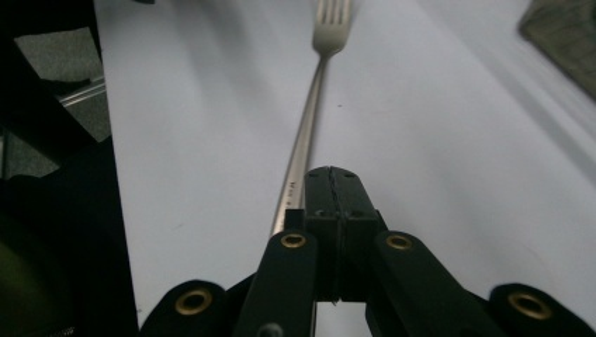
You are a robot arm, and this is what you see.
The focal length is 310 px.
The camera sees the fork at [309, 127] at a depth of 18.4 cm.
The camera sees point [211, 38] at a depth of 23.1 cm.
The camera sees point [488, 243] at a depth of 14.3 cm.
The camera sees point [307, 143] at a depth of 18.0 cm.
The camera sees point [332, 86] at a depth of 19.4 cm.
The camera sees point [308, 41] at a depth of 21.4 cm.
